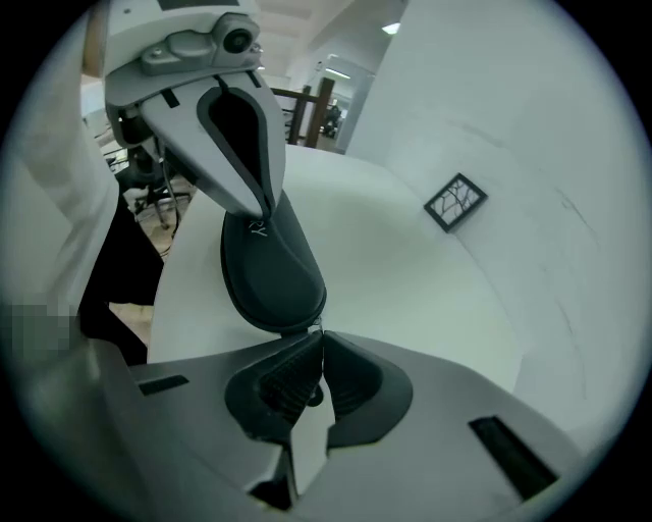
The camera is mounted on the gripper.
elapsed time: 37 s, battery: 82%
depth of the spot at pixel (215, 148)
(Unit: m) Use a full sentence.
The distance from the camera to the spot at pixel (215, 148) is 0.066 metres.
Estimate the camera's range to the spot seen at (270, 269). (Unit: m) Use a full sentence.
From where the picture was taken, the spot seen at (270, 269) is about 0.099 metres away.
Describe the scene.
A fisheye view looks past dark gripper fingers and a grey and black robot arm toward a white table against a pale wall. A small dark-framed object with a branching pattern is on the right, and a person in a light top and dark trousers is on the left. An office-like room with ceiling lights is visible in the background.
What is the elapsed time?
37 seconds
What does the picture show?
It shows a robot arm and gripper at a mostly bare white table, with a person standing to the left.
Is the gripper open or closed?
The gripper looks closed, with its two dark fingertips meeting near the bottom centre.
